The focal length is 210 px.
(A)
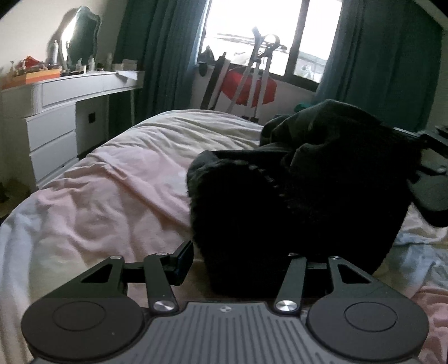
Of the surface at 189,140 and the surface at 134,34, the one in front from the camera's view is the surface at 189,140.
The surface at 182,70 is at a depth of 1.6 m.
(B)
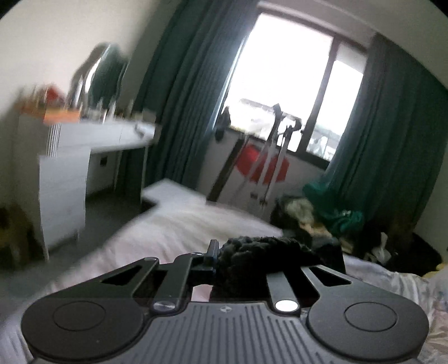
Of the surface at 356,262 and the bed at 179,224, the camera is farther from the surface at 356,262.
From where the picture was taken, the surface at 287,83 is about 1.8 m away.
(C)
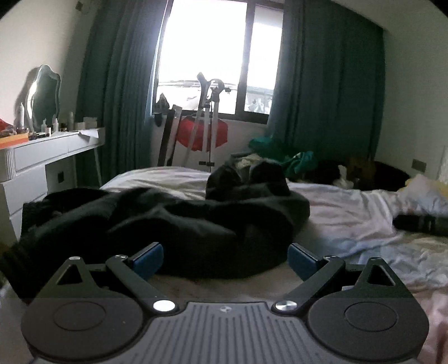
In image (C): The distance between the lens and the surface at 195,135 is 1.5 m.
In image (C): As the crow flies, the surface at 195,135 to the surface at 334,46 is 1.6 m.
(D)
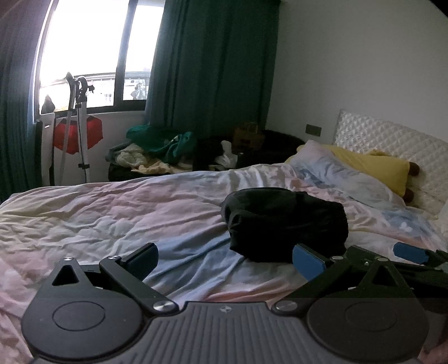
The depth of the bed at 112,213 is 0.6 m.
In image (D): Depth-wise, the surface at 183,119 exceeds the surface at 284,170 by 0.7 m.
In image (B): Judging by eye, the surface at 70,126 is 0.8 m from the camera.
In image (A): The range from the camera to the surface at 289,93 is 1.6 m.
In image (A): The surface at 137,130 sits 0.5 m from the camera.
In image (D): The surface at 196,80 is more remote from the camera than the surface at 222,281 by 1.3 m.
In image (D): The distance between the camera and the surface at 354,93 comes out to 1.2 m.
